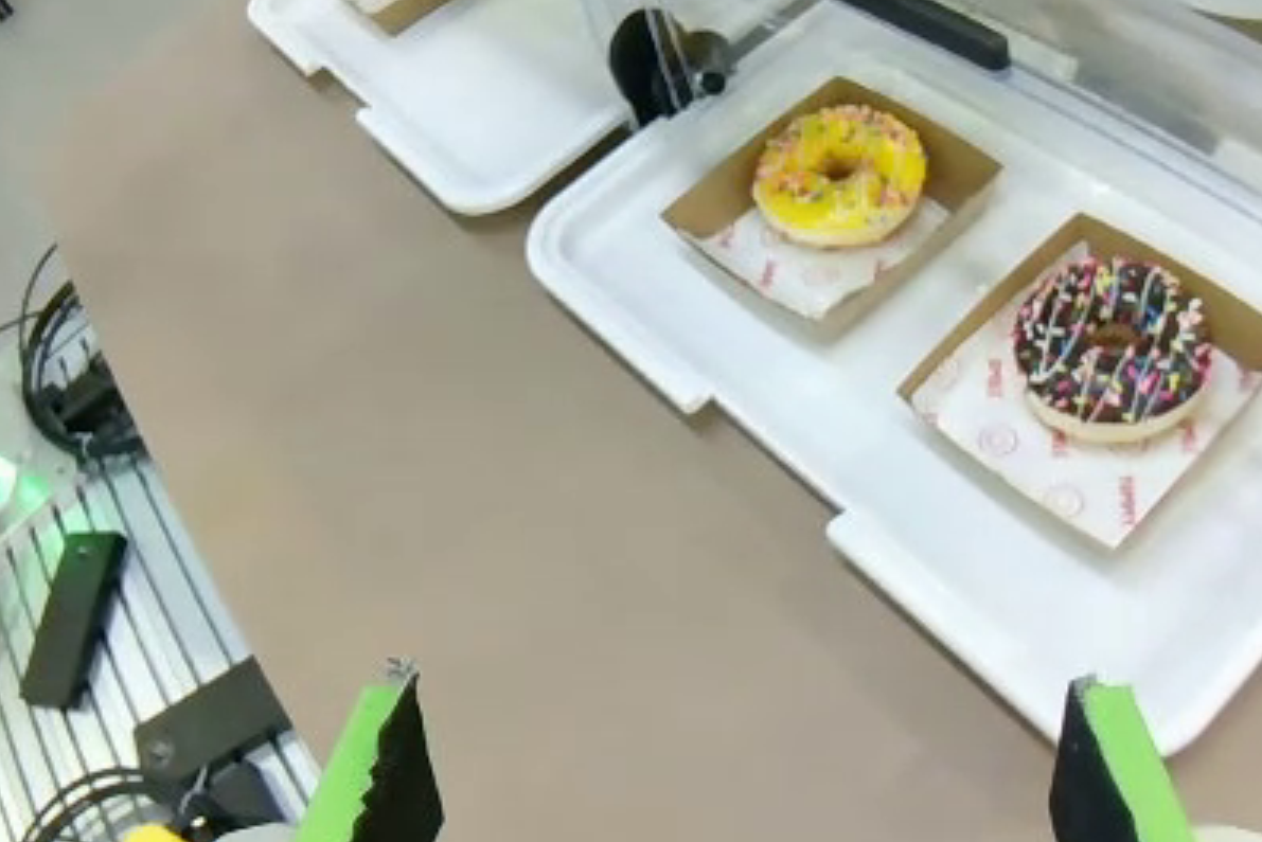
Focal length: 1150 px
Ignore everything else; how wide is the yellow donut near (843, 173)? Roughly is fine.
4 in
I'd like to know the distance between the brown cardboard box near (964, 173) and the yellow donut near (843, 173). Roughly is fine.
3 in
